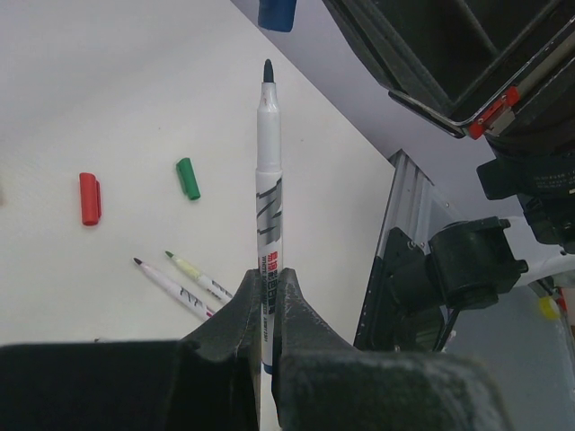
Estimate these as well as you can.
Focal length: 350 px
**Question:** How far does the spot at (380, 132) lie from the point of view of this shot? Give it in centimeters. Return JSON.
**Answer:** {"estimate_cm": 64.6}

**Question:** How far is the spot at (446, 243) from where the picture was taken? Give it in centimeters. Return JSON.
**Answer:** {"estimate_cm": 37.6}

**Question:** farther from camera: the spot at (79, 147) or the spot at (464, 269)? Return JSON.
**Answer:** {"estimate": "spot at (464, 269)"}

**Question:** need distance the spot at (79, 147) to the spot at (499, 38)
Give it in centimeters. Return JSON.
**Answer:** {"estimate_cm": 30.0}

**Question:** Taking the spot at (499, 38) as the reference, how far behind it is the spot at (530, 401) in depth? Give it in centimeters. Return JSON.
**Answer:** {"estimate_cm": 44.8}

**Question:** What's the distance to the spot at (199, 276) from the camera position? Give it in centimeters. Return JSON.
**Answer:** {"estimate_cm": 29.8}

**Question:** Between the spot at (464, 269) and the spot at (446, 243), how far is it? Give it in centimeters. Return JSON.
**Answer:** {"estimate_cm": 3.4}

